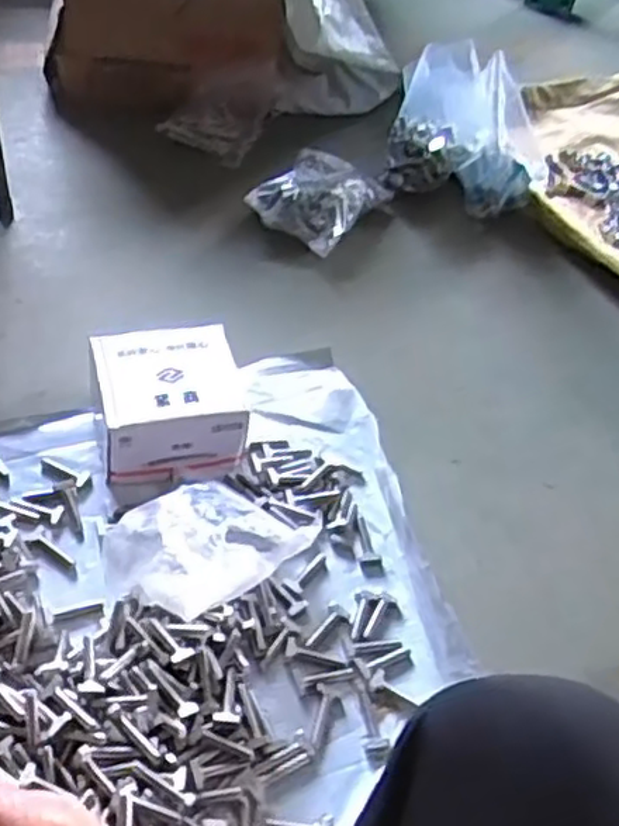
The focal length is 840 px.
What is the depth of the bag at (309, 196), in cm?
117.3
